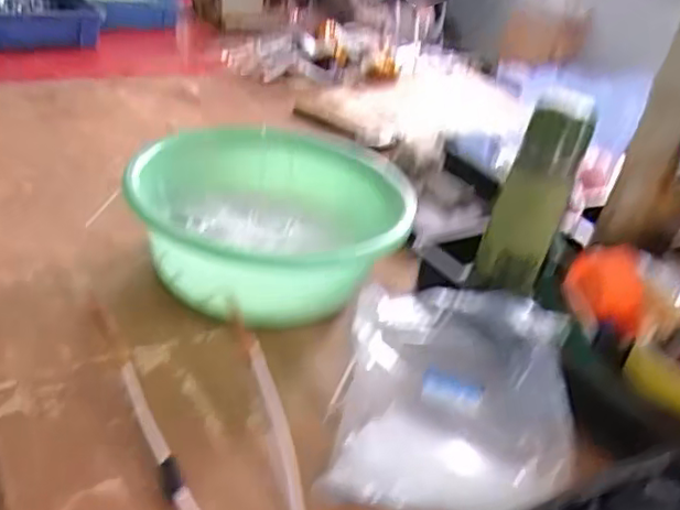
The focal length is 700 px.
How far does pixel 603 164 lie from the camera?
47.03 inches

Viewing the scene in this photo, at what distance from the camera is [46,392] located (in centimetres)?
60.5

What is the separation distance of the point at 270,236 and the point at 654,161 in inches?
21.25

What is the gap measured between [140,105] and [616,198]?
785 mm

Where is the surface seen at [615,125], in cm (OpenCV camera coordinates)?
(44.2, -21.1, 121.3)

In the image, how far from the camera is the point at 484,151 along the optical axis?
3.606 ft

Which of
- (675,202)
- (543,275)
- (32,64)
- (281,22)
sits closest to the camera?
(543,275)

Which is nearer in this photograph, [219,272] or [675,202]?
[219,272]

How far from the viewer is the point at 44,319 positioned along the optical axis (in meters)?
0.678

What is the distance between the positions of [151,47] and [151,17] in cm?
7.3

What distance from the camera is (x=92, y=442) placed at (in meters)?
0.555

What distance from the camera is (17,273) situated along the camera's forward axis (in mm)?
728

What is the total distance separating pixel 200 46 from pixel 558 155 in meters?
1.177

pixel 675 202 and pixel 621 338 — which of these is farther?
pixel 675 202

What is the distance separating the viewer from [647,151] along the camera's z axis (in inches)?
38.89

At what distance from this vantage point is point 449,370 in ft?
2.139

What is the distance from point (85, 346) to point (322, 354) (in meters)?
0.233

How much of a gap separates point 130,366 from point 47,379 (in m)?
0.078

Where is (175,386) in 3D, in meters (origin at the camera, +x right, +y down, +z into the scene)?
(-0.155, 0.124, 0.646)

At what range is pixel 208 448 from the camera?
23.55 inches

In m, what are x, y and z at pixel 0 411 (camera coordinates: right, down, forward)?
(-0.287, 0.132, 0.561)

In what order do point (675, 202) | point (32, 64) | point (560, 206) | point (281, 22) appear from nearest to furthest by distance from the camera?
1. point (560, 206)
2. point (675, 202)
3. point (32, 64)
4. point (281, 22)

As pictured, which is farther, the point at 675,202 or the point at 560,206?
the point at 675,202
